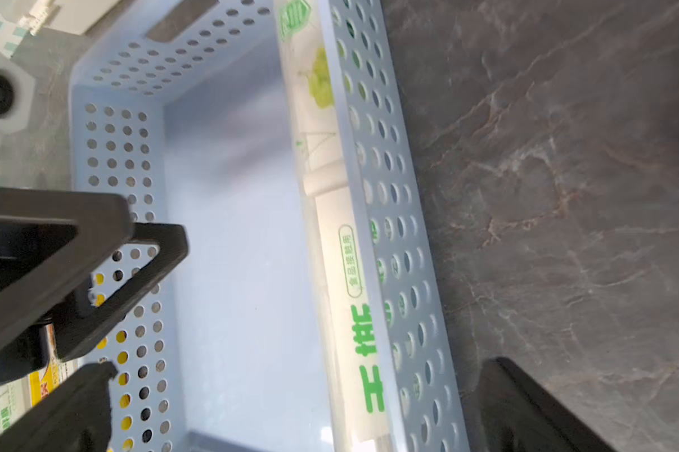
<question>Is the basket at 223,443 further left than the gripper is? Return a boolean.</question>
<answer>true</answer>
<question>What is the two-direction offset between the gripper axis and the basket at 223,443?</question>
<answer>left by 5.5 centimeters, then down by 21.7 centimeters</answer>
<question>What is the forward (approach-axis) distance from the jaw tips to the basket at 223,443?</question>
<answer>11.5 centimeters</answer>
